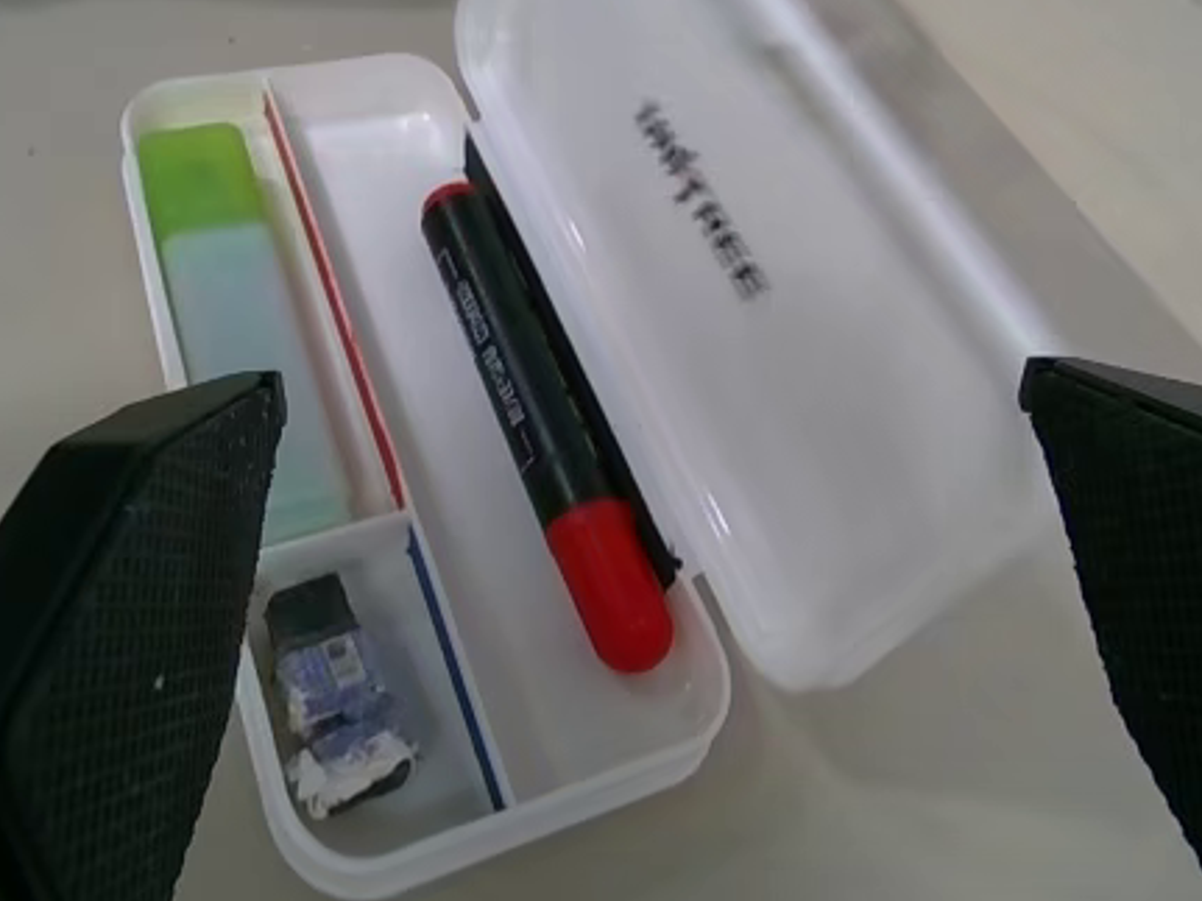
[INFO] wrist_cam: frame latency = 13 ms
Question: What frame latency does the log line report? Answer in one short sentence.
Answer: The reported frame latency is 13 ms.

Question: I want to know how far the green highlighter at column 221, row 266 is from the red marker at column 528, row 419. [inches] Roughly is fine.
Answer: 4

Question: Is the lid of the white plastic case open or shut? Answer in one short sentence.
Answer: The lid of the case is open.

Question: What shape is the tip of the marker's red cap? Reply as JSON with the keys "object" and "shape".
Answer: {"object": "tip of the red cap", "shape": "rounded"}

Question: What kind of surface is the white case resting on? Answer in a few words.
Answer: A plain, light greyish-beige surface

